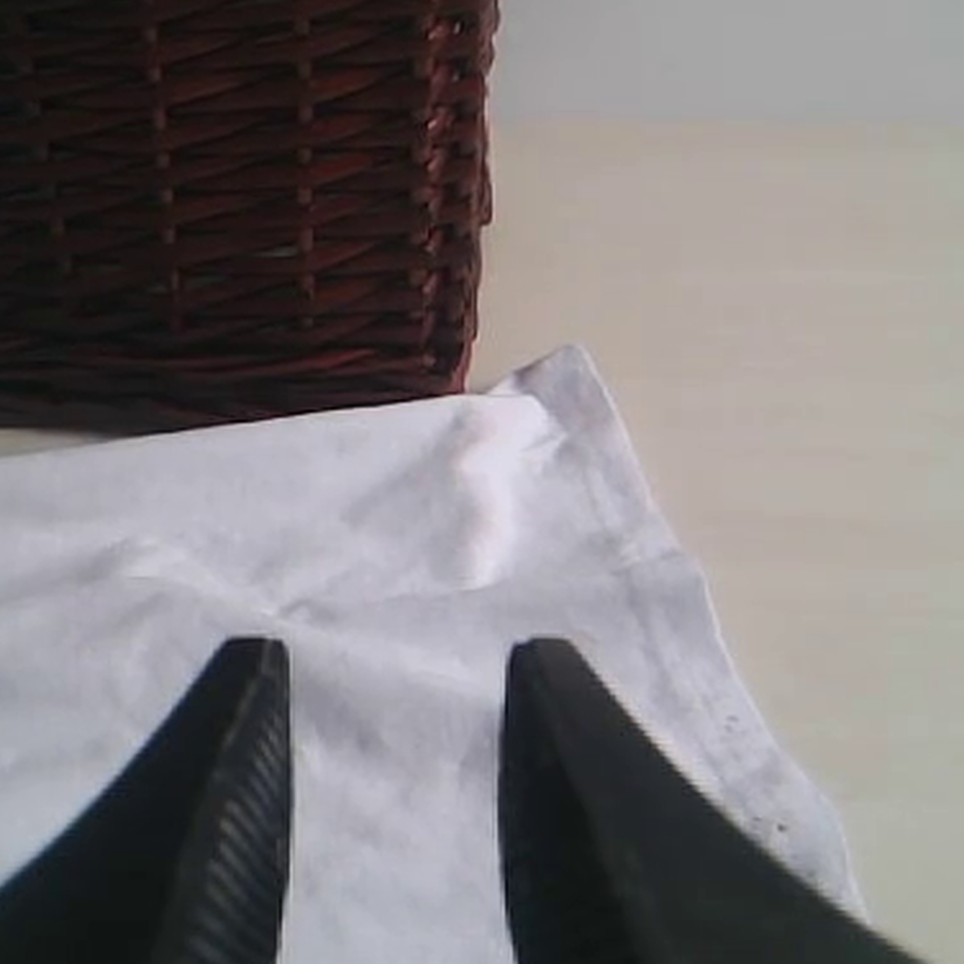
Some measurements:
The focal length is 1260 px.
Are my fingertips within 20 inches of the basket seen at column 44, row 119?
yep
